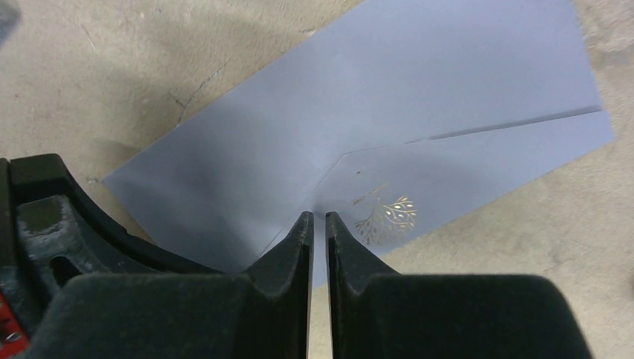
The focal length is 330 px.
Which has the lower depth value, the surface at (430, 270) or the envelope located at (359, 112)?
The envelope located at (359, 112)

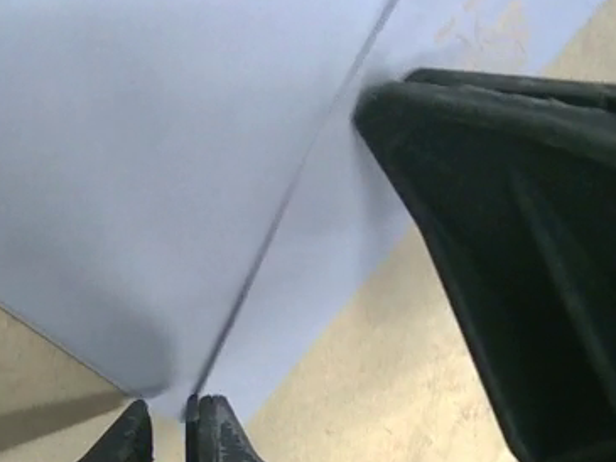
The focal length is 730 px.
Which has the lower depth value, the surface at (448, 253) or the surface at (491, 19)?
The surface at (448, 253)

